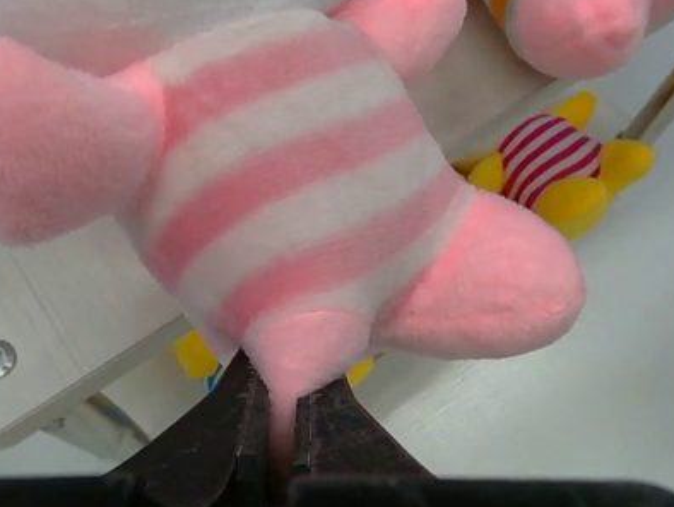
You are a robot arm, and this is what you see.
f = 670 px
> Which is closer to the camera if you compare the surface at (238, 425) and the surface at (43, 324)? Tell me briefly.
The nearer one is the surface at (238, 425).
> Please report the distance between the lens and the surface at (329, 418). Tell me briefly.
Close to 9.4 cm.
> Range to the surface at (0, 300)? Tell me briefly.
About 19.4 cm from the camera.
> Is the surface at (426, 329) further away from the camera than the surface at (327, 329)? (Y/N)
Y.
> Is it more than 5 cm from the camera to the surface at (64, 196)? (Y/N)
Y.
